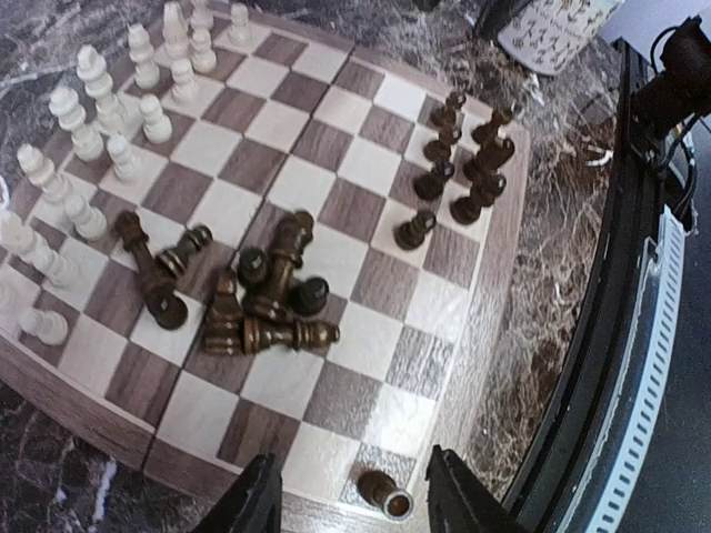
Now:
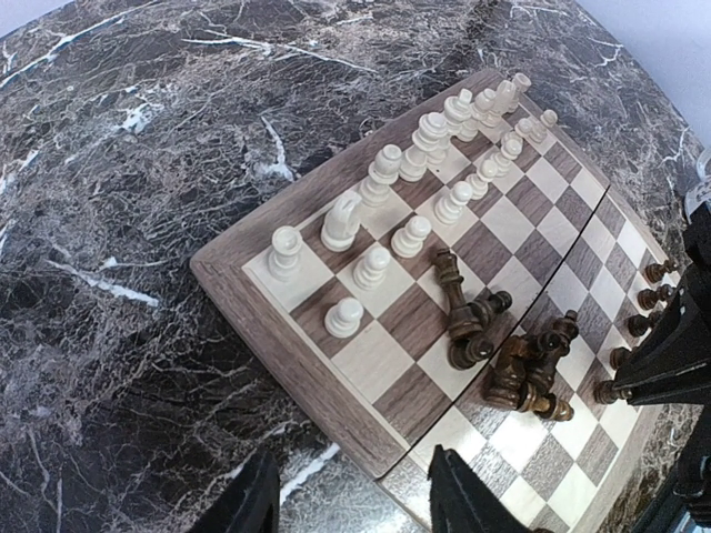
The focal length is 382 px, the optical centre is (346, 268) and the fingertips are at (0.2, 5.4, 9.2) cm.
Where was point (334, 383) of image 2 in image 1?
[67, 389]
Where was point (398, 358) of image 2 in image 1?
[111, 342]
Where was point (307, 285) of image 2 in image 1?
[22, 307]
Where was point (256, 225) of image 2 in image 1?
out of view
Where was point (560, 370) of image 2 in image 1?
[327, 280]
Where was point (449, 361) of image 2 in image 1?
[161, 326]
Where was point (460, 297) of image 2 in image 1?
[146, 254]
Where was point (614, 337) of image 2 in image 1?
[395, 212]
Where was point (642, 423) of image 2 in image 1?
[484, 299]
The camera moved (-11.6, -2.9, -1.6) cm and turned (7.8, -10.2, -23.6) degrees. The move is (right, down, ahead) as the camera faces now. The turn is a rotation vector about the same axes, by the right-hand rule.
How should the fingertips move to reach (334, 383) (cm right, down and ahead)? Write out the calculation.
Match in image 1: (67, 389)
Lens distortion: too large to triangulate
Depth ≈ 17.3 cm
Right of the camera ≈ -0.5 cm
Down from the camera ≈ 5.4 cm
Offset = (right, down, depth) - fingertips = (-0.5, 5.4, 17.3) - (0.2, 5.4, 9.2) = (-0.7, 0.0, 8.1) cm
Would the fingertips close on that exact spot? no
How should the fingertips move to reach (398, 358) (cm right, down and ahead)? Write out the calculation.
Match in image 1: (111, 342)
Lens distortion: too large to triangulate
Depth ≈ 18.2 cm
Right of the camera = (x - centre x) * depth / focal length = (398 - 346) * 18.2 / 382 = 2.5 cm
Down from the camera = (y - centre y) * depth / focal length = (358 - 268) * 18.2 / 382 = 4.3 cm
Offset = (right, down, depth) - fingertips = (2.5, 4.3, 18.2) - (0.2, 5.4, 9.2) = (2.3, -1.1, 9.0) cm
Would the fingertips close on that exact spot? no
